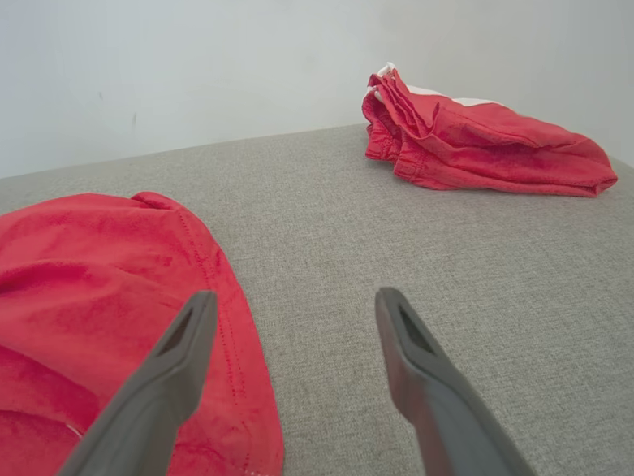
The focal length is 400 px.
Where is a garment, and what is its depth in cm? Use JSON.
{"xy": [459, 143], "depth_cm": 27.9}
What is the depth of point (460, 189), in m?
0.294
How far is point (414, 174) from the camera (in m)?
0.294
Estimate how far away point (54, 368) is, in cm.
16.5
